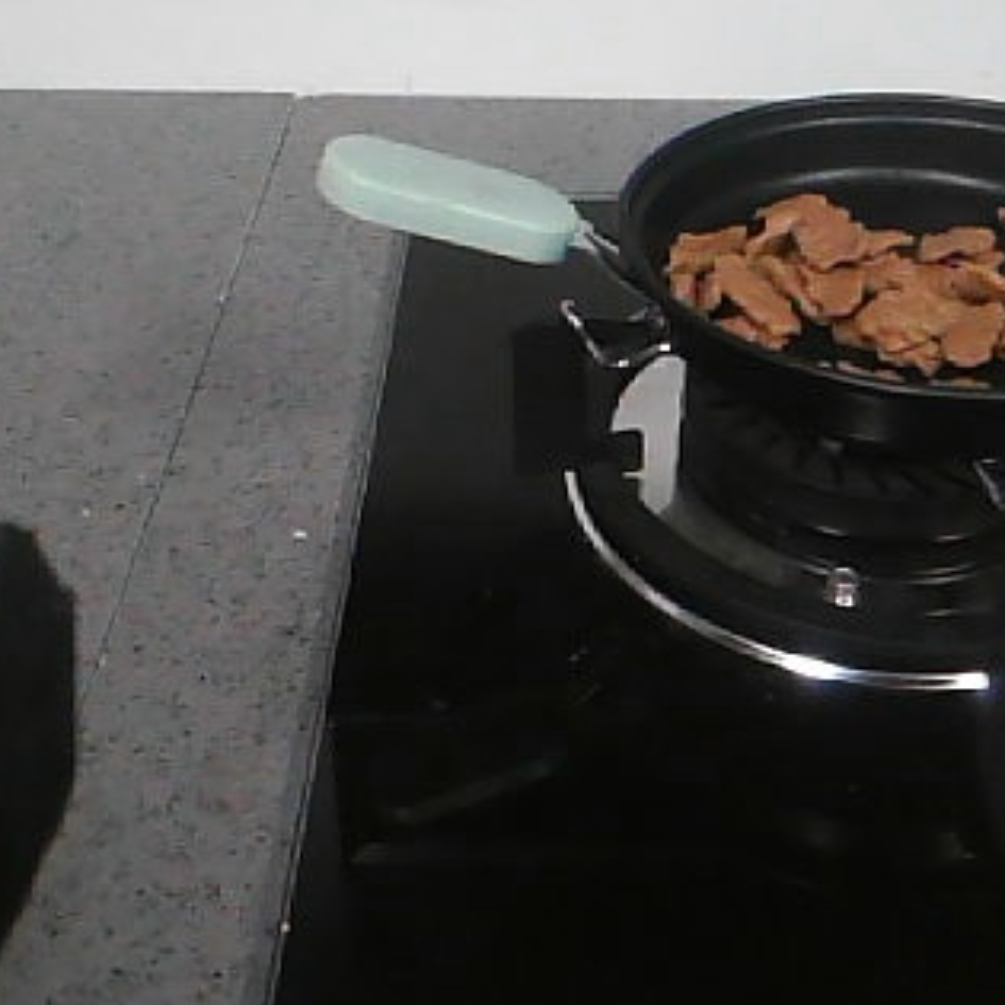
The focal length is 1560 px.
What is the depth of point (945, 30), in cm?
68.4
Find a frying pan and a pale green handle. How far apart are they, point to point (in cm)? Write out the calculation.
Frying pan: at (920, 164), depth ≈ 48.4 cm
Pale green handle: at (394, 183), depth ≈ 37.2 cm
Offset in the image plane ≈ 15.1 cm
Depth offset = 48.4 - 37.2 = 11.2 cm
Distance = √(offset in the image plane² + depth offset²) = √(15.1² + 11.2²) = 18.8 cm
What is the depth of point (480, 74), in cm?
69.6
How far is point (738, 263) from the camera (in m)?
0.43
